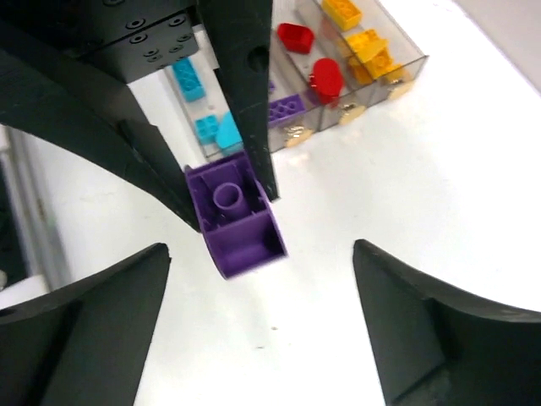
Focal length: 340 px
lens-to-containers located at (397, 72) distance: 17 inches
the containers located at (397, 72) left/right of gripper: Right
